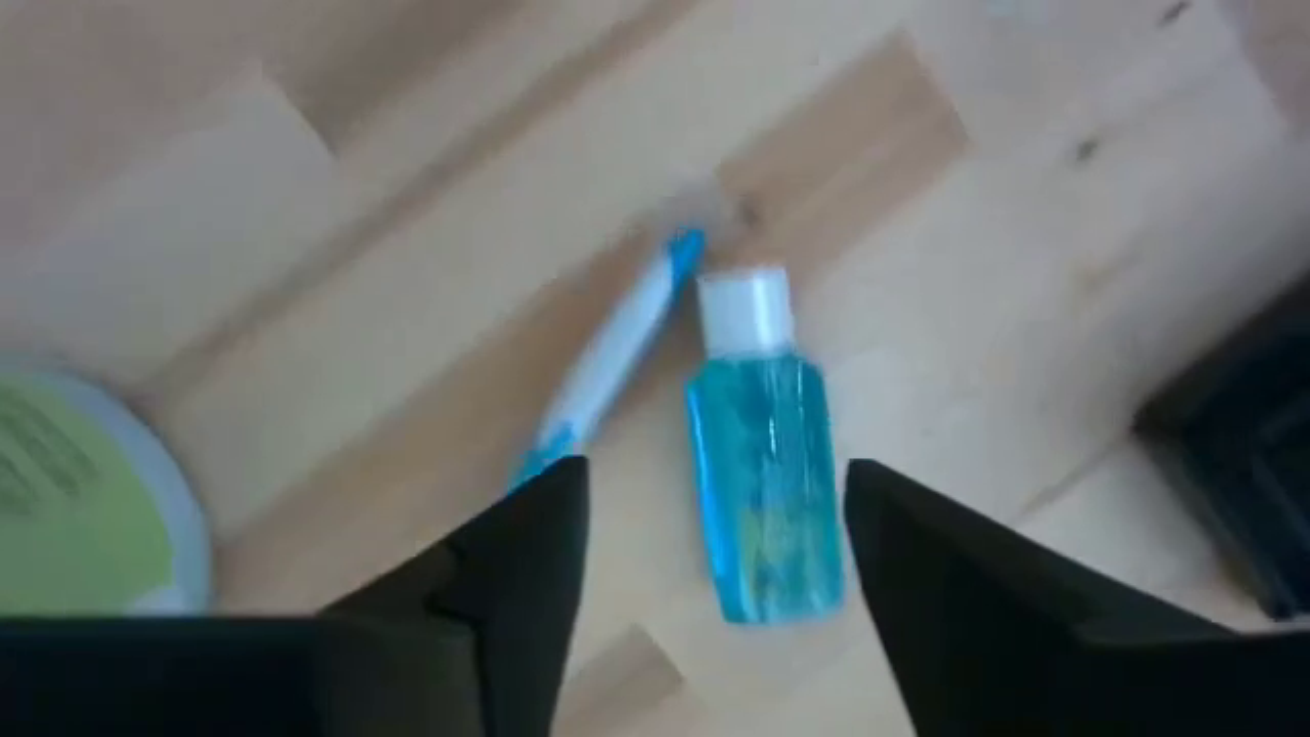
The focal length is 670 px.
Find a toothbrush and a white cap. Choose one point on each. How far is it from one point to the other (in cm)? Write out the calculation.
Toothbrush: pixel (617, 349), depth ≈ 17.2 cm
White cap: pixel (748, 326), depth ≈ 16.2 cm
Difference across the image ≈ 3.3 cm
Depth difference = 17.2 - 16.2 = 1.0 cm
Straight-line distance = √(difference across the image² + depth difference²) = √(3.3² + 1.0²) = 3.4 cm
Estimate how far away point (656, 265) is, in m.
0.172
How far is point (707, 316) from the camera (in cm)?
16.5
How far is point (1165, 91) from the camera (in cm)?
18.2
